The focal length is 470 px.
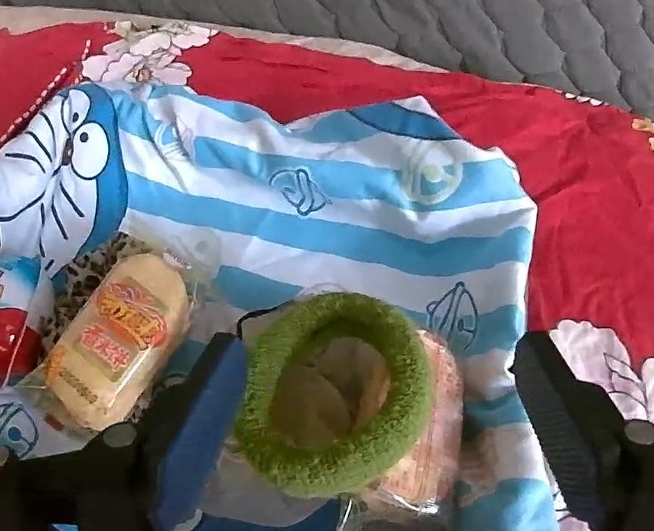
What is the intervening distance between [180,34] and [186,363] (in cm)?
29.3

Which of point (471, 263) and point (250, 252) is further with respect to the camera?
point (250, 252)

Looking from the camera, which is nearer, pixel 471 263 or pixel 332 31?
pixel 471 263

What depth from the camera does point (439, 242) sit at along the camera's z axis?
24.0 centimetres

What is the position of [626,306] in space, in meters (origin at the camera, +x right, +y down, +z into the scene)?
(0.172, 0.028, 0.233)

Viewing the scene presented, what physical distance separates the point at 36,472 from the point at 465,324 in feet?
0.62

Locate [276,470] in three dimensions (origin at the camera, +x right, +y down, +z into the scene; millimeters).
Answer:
(-17, 64, 138)

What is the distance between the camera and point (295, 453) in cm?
14.0

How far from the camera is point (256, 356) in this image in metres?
0.17

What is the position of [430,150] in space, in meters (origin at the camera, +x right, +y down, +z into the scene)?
(0.051, -0.057, 0.226)

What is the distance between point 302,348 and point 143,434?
0.10 meters

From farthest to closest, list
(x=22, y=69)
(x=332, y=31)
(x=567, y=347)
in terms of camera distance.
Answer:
(x=332, y=31) → (x=22, y=69) → (x=567, y=347)

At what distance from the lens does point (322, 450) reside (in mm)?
139

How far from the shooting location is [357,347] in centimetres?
18.9

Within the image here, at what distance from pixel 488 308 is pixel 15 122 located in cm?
36.1

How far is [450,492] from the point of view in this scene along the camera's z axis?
0.503ft

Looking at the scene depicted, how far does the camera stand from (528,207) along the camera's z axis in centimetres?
22.1

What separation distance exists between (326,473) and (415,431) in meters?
0.03

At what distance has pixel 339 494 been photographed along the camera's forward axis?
15.0 cm

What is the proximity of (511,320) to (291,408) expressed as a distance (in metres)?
0.10

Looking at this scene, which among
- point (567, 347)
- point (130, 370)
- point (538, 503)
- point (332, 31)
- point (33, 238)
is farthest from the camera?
point (332, 31)

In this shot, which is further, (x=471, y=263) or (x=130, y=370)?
(x=471, y=263)

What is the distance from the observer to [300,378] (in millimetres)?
173
